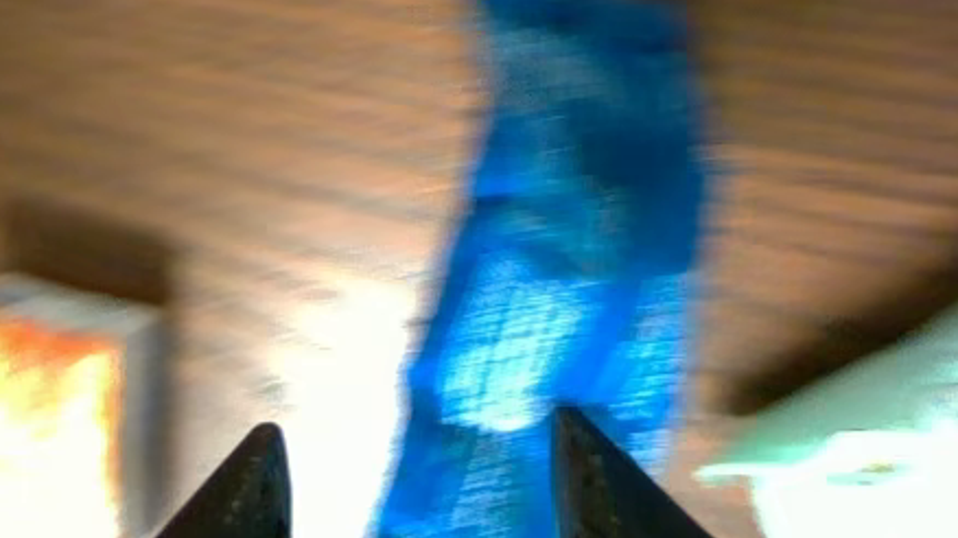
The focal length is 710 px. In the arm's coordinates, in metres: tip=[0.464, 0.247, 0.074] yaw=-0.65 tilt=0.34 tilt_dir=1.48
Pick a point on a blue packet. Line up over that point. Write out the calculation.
Blue packet: pixel (561, 320)
Spot straight below the gripper: (464, 310)
Offset right in the picture ≈ 0.022 m
Offset up in the picture ≈ 0.011 m
Picture right, in the arm's axes = (cos(yaw), sin(yaw)) = (cos(-0.65), sin(-0.65)) = (0.796, -0.605)
Picture up, in the arm's axes = (-sin(yaw), cos(yaw)) = (0.605, 0.796)
Move = offset right · picture right + offset up · picture up = 0.022 · (0.796, -0.605) + 0.011 · (0.605, 0.796) = (0.024, -0.005) m
Target = tip + move = (0.464, 0.247) + (0.024, -0.005) = (0.488, 0.242) m
Length of the move = √(0.024² + (-0.005)²) = 0.025 m
Lined up before the move (within 0.02 m)? 0.025 ≥ 0.02, so no
